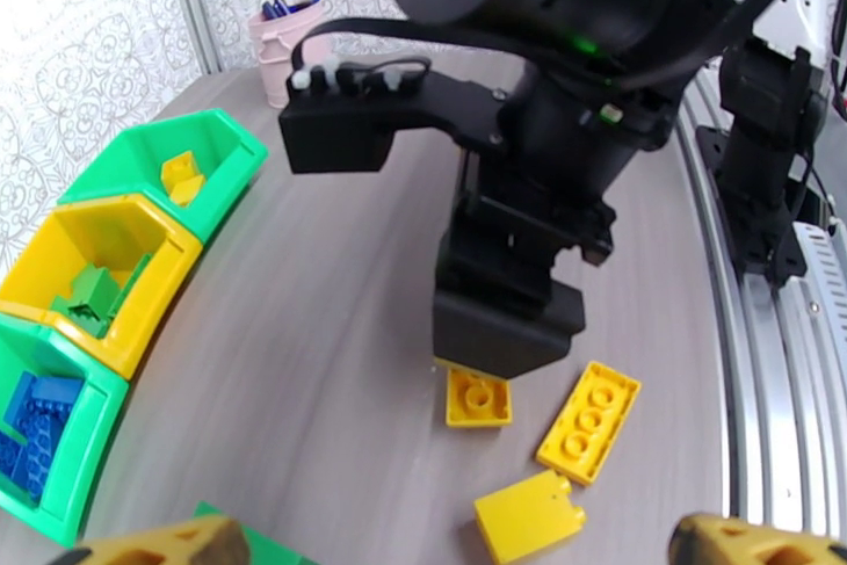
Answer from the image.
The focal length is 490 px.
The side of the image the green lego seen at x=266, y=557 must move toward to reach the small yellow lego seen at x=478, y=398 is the right.
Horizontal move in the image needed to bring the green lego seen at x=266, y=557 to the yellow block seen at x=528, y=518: right.
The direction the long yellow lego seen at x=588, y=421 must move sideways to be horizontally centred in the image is left.
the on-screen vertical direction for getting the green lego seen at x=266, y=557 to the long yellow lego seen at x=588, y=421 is up
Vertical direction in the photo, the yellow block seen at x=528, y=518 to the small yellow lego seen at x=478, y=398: up.
